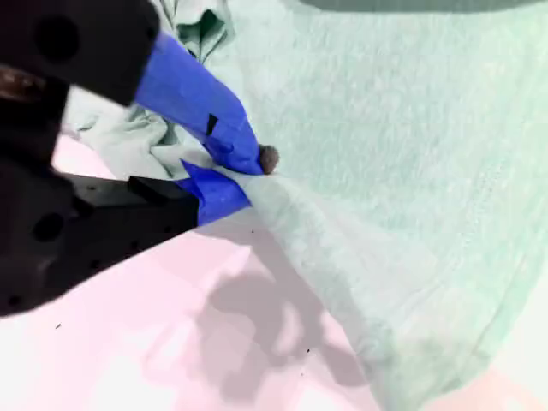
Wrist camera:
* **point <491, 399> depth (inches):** 3.8
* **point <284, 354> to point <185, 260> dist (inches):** 2.5
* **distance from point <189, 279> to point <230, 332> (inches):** 1.3
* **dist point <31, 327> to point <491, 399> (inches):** 8.9
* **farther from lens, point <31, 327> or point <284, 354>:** point <31, 327>
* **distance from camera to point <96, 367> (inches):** 6.9
